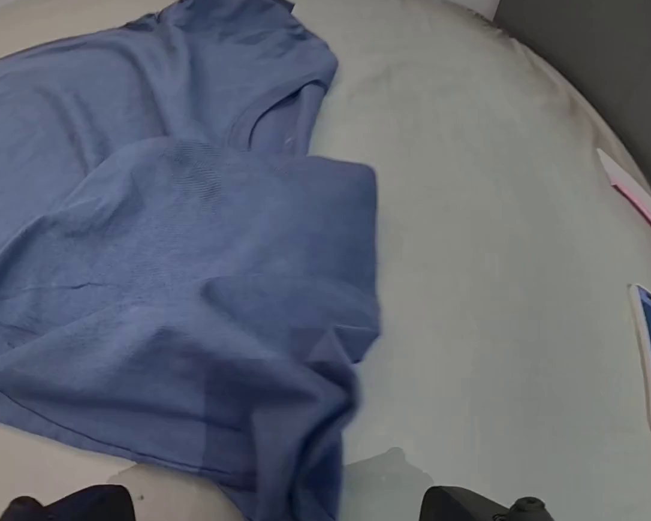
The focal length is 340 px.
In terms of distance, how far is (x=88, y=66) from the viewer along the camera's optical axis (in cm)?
29.0

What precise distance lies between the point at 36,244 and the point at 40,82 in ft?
0.935

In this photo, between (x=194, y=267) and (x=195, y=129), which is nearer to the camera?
(x=194, y=267)

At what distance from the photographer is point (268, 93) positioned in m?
0.279

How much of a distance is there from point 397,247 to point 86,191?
19.1 centimetres

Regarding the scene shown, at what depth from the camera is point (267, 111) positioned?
261mm

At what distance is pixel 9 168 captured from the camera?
187 mm

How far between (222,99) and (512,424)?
310mm

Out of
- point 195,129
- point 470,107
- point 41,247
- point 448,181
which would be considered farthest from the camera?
point 470,107

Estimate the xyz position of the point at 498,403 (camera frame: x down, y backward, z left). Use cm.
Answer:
(7.2, -16.2, -9.8)

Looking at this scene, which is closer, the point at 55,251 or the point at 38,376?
the point at 38,376

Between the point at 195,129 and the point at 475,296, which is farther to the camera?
the point at 195,129

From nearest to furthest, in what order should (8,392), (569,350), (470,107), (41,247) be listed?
(8,392) < (41,247) < (569,350) < (470,107)

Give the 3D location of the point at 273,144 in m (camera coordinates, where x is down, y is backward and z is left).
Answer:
(-0.084, -0.237, 0.035)

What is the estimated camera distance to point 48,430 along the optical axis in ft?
0.347

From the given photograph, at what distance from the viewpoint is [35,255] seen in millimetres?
145

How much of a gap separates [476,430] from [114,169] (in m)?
0.253

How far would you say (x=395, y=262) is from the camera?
0.652 feet

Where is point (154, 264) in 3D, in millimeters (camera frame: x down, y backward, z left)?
(-1, -160, 86)

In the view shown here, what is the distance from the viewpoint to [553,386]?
177 mm

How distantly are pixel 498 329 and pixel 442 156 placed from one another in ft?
0.508

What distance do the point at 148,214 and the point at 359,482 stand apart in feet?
0.578

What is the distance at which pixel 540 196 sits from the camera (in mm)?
292
